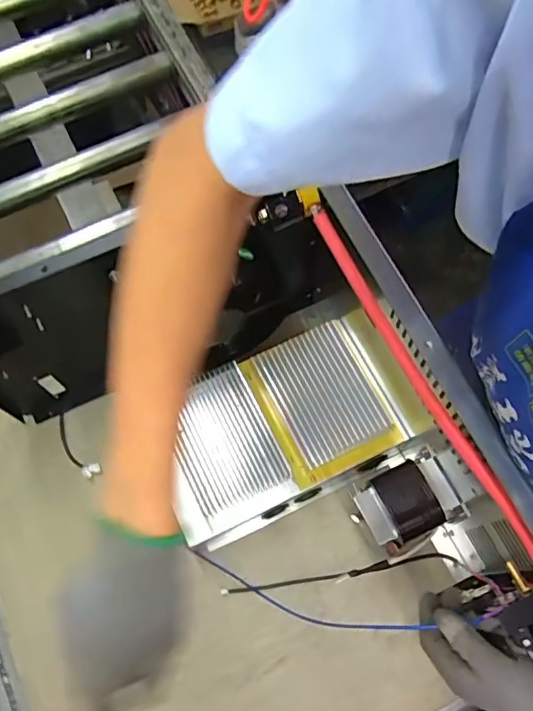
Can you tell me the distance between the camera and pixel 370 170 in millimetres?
324

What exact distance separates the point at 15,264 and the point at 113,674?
2.366 ft

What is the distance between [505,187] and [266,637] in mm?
586

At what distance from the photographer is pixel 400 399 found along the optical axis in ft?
2.308

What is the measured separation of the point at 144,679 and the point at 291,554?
1.202ft

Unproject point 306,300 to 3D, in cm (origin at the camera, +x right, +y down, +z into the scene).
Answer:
(6.6, -7.4, 85.9)

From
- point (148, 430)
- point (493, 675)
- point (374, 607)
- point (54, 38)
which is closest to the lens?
point (148, 430)

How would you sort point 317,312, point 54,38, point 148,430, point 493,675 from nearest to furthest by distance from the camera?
1. point 148,430
2. point 493,675
3. point 317,312
4. point 54,38

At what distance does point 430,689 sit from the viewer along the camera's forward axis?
0.622 metres

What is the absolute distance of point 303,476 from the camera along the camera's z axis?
66.1 centimetres

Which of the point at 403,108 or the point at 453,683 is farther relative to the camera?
the point at 453,683

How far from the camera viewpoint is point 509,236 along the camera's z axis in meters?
0.337

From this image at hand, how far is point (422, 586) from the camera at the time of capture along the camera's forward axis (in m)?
0.655

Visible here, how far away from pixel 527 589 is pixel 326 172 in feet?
1.243

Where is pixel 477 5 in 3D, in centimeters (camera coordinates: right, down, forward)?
(8.4, -13.3, 23.2)

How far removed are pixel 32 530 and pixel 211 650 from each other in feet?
0.944

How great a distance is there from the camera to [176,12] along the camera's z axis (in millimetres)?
1173

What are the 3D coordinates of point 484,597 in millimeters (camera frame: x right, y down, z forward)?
(236, 265, 527)

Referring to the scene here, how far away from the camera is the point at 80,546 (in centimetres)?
69.1

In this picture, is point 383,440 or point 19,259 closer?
point 383,440

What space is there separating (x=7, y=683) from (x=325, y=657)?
42.0cm

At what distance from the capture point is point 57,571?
67.0 centimetres
